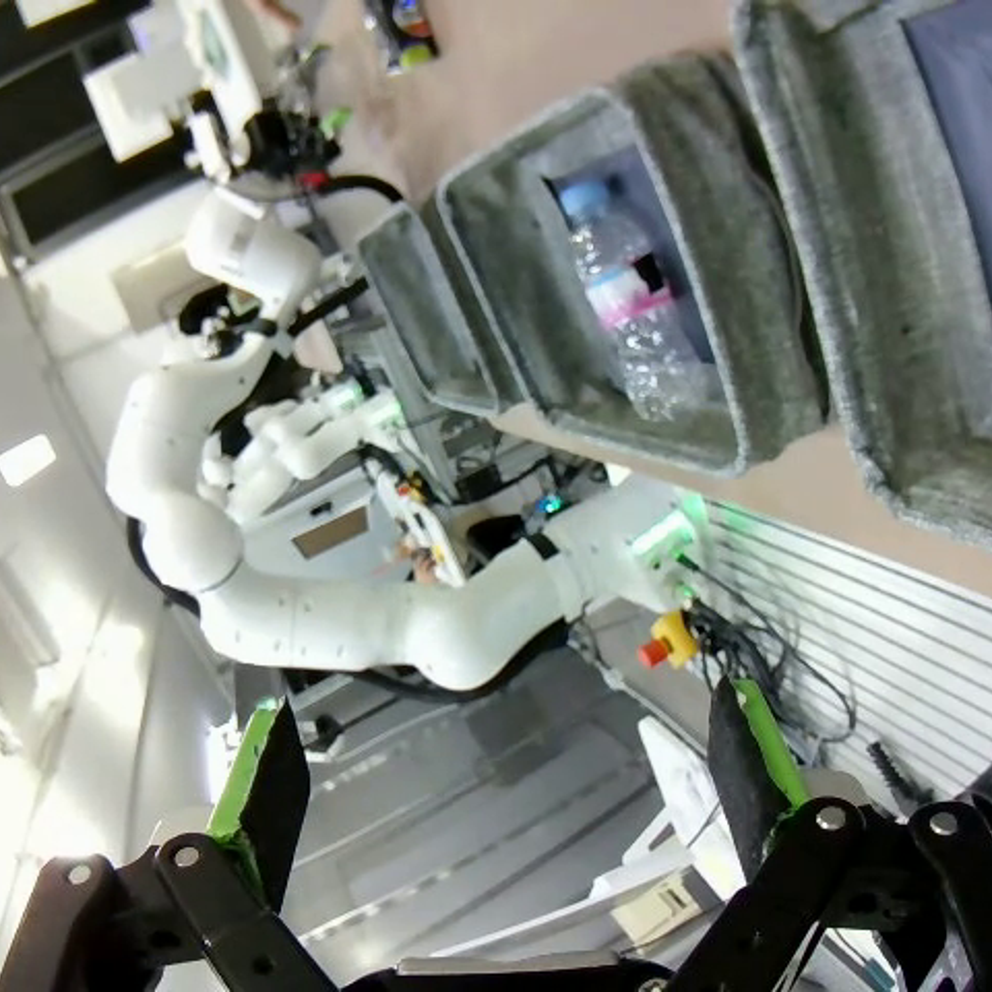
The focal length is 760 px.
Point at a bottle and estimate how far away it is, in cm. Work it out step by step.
Position in the image: (658, 366)
Opposite edges: (578, 185), (679, 417)
Size in pixels = sqrt((679 - 578)**2 + (417 - 185)**2) = 253 px
True size ~ 17.3 cm
Depth = focal length * true size / size in pixels = 760 * 17.3 / 253 = 52.0 cm
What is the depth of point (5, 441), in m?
3.846
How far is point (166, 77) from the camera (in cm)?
376.8
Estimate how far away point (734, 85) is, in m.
0.327
